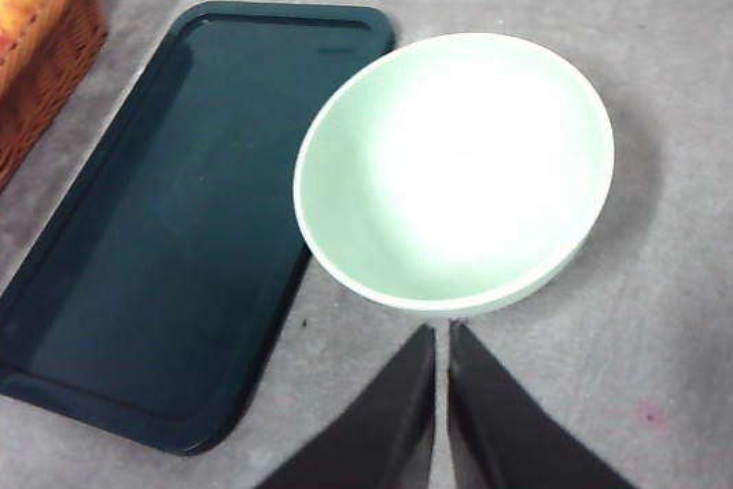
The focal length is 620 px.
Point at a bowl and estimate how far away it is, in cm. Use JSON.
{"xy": [453, 168], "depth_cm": 32.9}
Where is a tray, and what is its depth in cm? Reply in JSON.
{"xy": [136, 320], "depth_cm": 31.6}
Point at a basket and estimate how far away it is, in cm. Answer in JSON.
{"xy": [36, 73], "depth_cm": 38.5}
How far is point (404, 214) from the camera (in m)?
0.321
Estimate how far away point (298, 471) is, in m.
0.074
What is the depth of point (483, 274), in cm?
29.1
